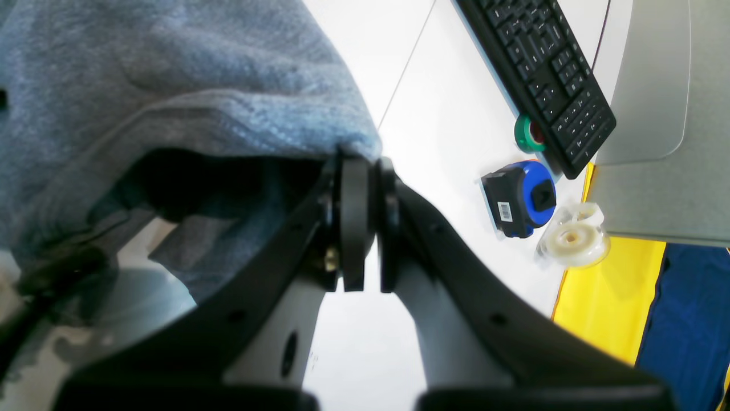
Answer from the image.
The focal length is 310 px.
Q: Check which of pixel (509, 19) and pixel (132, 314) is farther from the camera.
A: Pixel (509, 19)
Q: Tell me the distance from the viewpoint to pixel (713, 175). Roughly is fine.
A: 36 centimetres
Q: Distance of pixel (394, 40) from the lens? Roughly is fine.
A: 33 centimetres
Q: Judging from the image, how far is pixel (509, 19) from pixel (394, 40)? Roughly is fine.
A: 15 centimetres
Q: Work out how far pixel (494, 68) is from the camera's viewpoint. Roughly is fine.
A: 39 centimetres
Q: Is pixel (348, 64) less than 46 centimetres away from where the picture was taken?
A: Yes
